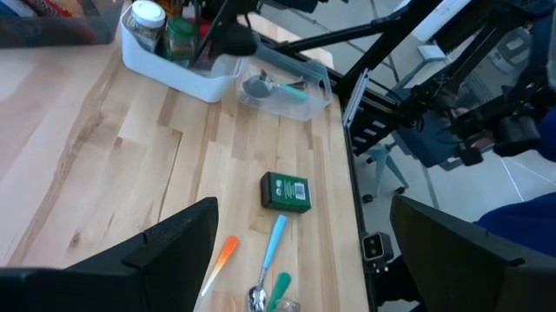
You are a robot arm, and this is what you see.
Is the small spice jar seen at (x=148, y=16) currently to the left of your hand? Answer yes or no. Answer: Yes
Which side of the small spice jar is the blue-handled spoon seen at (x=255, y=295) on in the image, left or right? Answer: right
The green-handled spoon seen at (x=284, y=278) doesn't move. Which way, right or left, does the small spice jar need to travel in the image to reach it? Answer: right
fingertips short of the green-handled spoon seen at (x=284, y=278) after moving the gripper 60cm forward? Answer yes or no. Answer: No
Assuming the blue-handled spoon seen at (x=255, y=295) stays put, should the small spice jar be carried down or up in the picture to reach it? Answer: down
